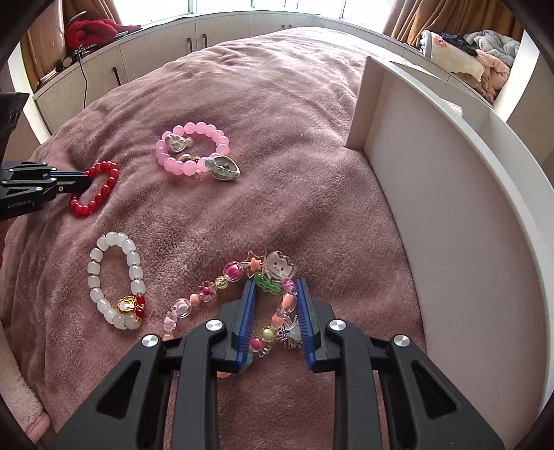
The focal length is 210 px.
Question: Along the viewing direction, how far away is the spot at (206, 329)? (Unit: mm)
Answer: 72 mm

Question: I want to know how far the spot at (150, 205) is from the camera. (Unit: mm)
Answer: 140 mm

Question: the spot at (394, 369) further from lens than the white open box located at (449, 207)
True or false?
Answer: false

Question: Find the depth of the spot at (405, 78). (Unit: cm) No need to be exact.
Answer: 8 cm

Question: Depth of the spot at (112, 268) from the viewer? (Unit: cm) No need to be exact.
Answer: 12 cm

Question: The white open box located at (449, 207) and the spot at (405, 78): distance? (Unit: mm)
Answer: 79 mm

